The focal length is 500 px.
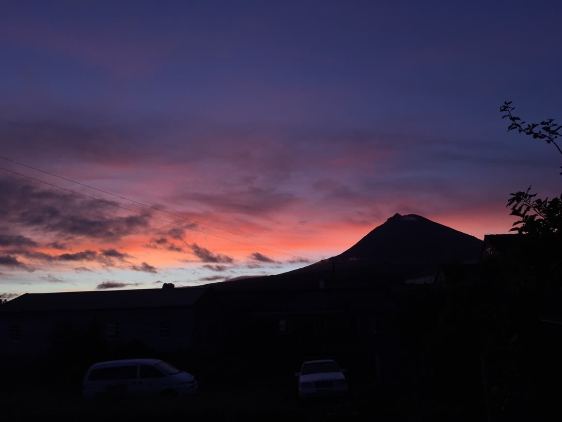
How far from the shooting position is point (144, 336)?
134 ft

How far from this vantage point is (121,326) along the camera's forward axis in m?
41.6

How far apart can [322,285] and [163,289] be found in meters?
21.9

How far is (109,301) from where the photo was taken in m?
43.6

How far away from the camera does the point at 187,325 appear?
4059 cm

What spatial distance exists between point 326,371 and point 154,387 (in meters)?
7.77

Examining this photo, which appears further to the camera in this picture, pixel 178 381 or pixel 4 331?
pixel 4 331

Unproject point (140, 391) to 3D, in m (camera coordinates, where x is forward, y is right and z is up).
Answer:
(22.17, -6.27, -8.06)

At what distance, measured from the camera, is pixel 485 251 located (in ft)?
198

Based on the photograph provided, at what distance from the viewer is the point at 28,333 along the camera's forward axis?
42719 millimetres

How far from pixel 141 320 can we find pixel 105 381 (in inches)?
761

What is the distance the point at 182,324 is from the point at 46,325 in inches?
481

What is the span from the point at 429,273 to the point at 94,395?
56.9 m

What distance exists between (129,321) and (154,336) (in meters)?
2.64

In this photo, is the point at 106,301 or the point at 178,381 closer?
the point at 178,381

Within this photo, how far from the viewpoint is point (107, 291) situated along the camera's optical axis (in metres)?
47.1

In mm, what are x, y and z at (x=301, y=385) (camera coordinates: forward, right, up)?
(21500, 892, -7546)

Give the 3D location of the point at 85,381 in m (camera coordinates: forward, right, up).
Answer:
(22.86, -9.00, -7.87)

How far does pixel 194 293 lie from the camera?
43.7m

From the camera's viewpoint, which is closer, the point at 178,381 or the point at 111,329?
the point at 178,381

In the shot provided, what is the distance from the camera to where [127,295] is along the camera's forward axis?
44969 mm
